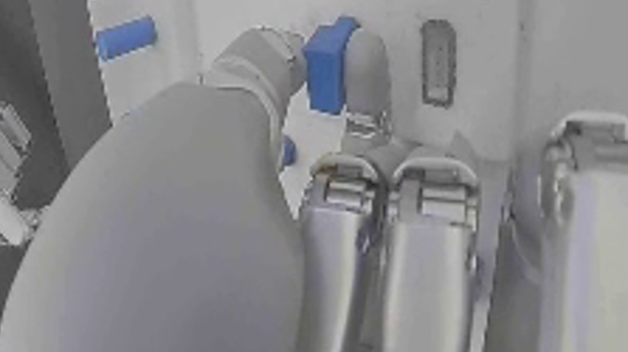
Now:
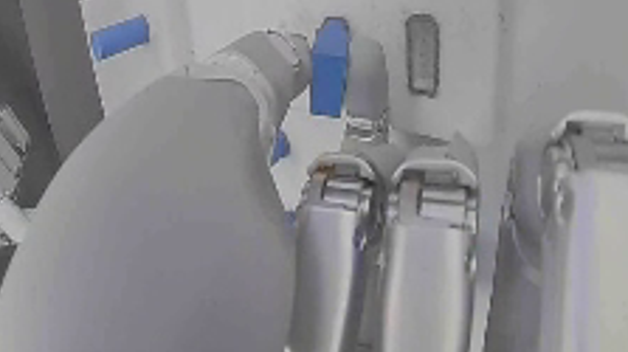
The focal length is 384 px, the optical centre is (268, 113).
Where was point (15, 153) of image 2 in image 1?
[16, 152]
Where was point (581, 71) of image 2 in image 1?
[601, 83]
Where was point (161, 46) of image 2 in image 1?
[169, 47]
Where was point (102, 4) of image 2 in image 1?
[110, 3]
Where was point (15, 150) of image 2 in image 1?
[16, 149]
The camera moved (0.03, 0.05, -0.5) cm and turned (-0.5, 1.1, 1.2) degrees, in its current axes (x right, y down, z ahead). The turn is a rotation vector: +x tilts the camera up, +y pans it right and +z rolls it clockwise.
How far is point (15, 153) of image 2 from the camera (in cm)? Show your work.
Match in image 1: (16, 152)
Lens distortion: too large to triangulate
Estimated depth ≈ 28.9 cm
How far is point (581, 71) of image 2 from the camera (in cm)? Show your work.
Match in image 1: (601, 83)
Lens distortion: too large to triangulate
Estimated depth ≈ 9.7 cm
